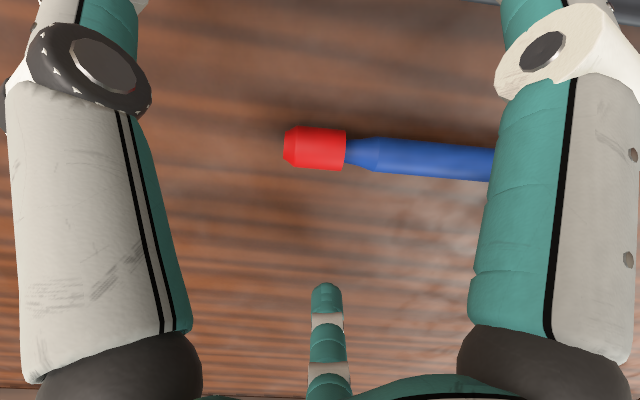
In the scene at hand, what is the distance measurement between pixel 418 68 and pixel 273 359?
28.1cm

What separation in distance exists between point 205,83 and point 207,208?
0.07 m

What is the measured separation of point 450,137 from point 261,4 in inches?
3.91

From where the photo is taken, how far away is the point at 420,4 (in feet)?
0.40

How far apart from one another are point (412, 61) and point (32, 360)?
0.462ft

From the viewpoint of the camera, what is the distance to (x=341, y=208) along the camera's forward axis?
7.46 inches

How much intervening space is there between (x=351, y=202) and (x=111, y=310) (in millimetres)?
153

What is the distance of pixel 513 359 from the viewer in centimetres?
4.0

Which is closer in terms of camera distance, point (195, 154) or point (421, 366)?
point (195, 154)

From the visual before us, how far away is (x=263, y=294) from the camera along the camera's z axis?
245 mm

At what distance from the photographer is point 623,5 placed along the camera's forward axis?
11.3cm

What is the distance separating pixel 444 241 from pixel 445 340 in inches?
5.23

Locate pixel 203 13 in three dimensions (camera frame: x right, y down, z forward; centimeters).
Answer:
(-4.2, -6.8, 12.4)

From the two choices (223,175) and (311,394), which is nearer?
(311,394)

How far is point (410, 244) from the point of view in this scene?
0.21 metres

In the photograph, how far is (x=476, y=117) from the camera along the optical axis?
153 mm

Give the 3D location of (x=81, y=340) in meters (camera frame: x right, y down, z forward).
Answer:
(-0.027, 0.016, 0.038)

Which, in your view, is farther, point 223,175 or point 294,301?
point 294,301

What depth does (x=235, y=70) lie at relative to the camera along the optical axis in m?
0.14

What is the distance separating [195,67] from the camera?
5.39 inches

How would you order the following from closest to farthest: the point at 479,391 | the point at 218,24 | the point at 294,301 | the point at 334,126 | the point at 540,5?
the point at 479,391 < the point at 540,5 < the point at 218,24 < the point at 334,126 < the point at 294,301

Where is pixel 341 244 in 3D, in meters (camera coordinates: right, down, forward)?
(0.013, 0.027, 0.210)

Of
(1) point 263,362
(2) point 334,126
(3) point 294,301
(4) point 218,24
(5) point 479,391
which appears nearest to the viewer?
(5) point 479,391
